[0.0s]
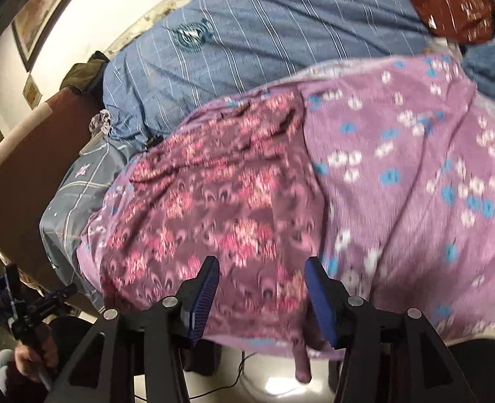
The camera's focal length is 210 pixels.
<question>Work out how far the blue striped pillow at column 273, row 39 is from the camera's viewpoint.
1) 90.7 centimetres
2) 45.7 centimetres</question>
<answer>2)</answer>
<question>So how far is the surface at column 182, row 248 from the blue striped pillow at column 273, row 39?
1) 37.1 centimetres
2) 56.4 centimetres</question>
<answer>2)</answer>
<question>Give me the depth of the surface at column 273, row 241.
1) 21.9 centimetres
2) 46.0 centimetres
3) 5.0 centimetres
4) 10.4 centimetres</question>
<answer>1)</answer>
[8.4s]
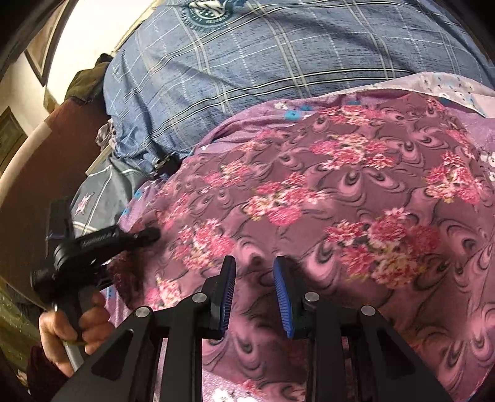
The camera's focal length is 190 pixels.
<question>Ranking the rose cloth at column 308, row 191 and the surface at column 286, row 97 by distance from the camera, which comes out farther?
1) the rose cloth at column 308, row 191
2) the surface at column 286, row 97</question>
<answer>2)</answer>
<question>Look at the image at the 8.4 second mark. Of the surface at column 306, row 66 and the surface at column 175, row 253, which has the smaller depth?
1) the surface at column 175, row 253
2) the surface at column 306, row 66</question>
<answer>1)</answer>
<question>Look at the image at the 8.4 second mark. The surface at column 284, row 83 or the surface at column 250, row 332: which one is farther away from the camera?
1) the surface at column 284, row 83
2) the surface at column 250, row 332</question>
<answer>1)</answer>
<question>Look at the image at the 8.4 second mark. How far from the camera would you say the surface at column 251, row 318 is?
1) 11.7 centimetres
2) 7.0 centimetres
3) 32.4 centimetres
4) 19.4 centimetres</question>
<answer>1)</answer>
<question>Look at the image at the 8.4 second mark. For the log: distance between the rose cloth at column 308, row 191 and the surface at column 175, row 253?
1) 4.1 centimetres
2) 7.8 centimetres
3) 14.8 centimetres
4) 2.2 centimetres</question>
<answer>3)</answer>
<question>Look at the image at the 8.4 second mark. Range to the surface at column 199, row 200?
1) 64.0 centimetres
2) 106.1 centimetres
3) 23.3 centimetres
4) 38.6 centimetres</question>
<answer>3)</answer>
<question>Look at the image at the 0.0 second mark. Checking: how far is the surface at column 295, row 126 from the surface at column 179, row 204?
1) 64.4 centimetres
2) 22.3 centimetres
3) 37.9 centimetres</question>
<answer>2)</answer>
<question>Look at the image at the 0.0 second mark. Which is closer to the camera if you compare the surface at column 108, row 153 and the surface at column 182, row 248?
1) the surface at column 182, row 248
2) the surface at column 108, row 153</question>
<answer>1)</answer>
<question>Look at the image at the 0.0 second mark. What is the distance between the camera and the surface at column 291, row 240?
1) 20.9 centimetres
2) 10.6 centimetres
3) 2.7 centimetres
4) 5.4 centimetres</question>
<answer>1)</answer>
